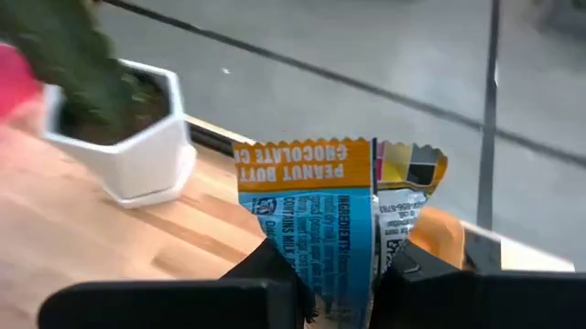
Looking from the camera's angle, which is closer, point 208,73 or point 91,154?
point 91,154

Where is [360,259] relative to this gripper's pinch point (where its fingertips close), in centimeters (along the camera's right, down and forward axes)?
(0.2, 0.2, -4.7)

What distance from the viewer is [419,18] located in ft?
8.18

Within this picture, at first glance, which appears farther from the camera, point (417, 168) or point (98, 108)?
point (98, 108)

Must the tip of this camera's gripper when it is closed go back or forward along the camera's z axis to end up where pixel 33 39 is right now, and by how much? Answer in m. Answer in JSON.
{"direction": "forward", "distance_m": 0.101}

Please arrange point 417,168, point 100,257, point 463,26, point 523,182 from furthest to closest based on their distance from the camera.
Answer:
point 463,26 > point 523,182 > point 100,257 > point 417,168

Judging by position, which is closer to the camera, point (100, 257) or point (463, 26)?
point (100, 257)

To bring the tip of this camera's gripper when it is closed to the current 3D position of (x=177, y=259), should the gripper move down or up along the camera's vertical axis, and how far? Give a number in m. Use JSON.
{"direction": "down", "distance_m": 0.100}

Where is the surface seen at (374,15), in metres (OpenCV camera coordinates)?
(0.637, -1.237, 2.454)

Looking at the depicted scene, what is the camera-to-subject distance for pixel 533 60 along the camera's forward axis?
7.482 feet

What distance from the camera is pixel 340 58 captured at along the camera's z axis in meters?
2.09

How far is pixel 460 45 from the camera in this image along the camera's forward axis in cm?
232.2

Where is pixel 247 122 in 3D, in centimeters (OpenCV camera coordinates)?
(-28.5, -22.9, 167.3)

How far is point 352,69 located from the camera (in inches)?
79.73

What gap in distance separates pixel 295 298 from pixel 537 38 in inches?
130.42

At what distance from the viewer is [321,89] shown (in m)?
1.89

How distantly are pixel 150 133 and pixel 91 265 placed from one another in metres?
0.19

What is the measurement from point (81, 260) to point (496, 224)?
1.67 m

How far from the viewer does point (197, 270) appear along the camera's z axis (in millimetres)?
361

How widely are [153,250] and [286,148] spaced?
37.3cm

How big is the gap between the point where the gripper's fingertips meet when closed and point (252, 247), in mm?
297

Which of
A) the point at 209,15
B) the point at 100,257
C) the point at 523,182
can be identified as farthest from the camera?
the point at 209,15

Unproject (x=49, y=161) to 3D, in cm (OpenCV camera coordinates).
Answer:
(-36.0, -0.3, 42.4)

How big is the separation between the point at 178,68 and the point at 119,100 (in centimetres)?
177.3

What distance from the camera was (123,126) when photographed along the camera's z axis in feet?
1.01

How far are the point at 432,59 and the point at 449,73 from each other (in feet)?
0.55

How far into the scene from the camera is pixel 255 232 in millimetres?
395
